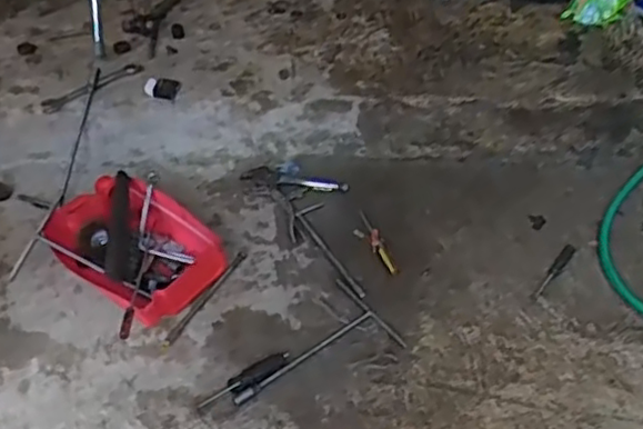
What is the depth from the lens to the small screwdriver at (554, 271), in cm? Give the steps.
Opposite edges: (572, 244), (534, 298)
Actual size across the view ≈ 12.7 cm
Apparent size = √((572 - 534)² + (298 - 244)²) = 66 px
Focal length ≈ 710 px
Distance from the camera = focal length · actual size / apparent size = 710 · 12.7 / 66 = 136.6 cm
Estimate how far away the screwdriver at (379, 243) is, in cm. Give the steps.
Opposite edges: (361, 210), (391, 275)
Actual size across the view ≈ 14.2 cm
Apparent size = √((391 - 361)² + (275 - 210)²) = 72 px
Distance from the camera = focal length · actual size / apparent size = 710 · 14.2 / 72 = 140.0 cm
